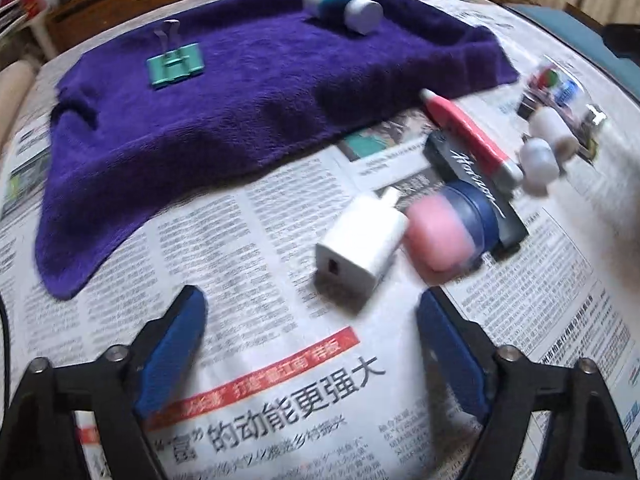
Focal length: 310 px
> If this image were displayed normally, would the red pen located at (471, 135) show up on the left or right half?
Right
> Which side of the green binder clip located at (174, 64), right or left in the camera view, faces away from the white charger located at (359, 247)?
Left
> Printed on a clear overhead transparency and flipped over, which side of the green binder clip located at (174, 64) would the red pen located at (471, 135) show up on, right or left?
Left
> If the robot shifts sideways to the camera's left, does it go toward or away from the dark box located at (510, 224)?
Away from
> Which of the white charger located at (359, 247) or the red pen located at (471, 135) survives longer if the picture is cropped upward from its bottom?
The red pen
